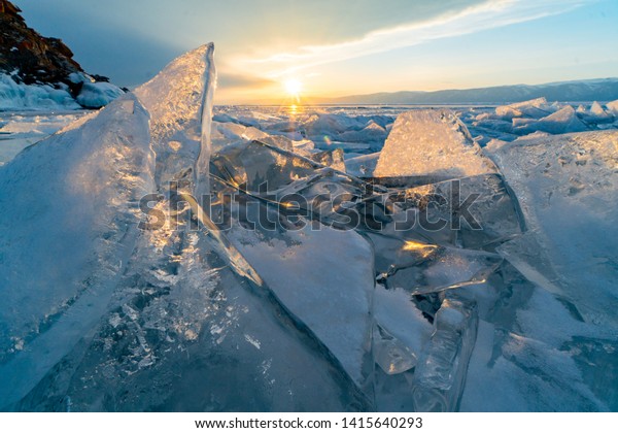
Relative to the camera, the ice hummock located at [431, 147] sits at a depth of 1745 millimeters.
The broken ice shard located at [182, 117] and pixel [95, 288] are 633 millimeters apart.
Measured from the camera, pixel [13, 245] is 1003 millimeters away.
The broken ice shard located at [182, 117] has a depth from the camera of 1343 millimeters.
